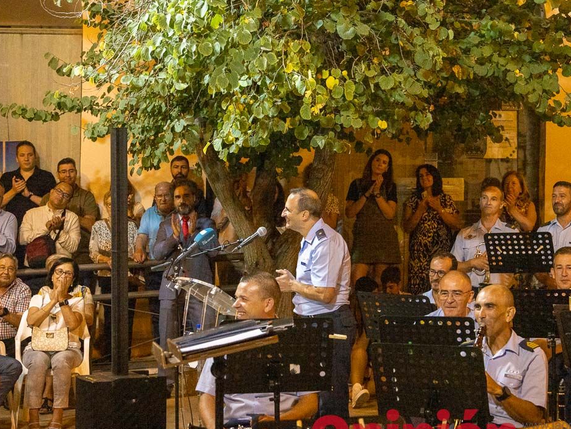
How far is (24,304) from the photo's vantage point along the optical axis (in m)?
7.98

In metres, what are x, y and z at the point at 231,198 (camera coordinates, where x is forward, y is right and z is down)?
(7.68, -0.44, -0.13)

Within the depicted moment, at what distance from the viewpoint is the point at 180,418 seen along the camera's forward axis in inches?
309

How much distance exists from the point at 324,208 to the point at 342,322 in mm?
2376

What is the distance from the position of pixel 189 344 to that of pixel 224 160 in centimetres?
403

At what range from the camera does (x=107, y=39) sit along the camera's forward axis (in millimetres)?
7201

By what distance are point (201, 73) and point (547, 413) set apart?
10.7 feet

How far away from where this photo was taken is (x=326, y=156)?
303 inches

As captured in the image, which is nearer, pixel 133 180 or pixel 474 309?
pixel 474 309

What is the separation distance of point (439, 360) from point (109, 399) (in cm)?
283

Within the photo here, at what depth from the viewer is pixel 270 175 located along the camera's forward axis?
8090 mm

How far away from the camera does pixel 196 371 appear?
28.7ft

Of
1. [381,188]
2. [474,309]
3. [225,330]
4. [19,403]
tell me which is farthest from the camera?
[381,188]

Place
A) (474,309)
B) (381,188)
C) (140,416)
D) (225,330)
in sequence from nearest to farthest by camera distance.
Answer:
(225,330) < (474,309) < (140,416) < (381,188)

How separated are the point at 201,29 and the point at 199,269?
2791 mm

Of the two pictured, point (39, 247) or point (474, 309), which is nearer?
point (474, 309)

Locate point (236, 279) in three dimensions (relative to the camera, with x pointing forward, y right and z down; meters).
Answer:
(9.59, -0.49, 0.66)

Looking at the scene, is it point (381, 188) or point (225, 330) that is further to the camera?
point (381, 188)

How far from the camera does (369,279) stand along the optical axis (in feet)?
29.7

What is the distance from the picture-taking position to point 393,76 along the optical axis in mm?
6334

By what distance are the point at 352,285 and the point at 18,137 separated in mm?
3675

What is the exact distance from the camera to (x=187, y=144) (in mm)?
7065

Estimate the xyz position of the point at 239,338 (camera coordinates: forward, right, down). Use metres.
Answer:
(3.52, -0.17, 0.46)
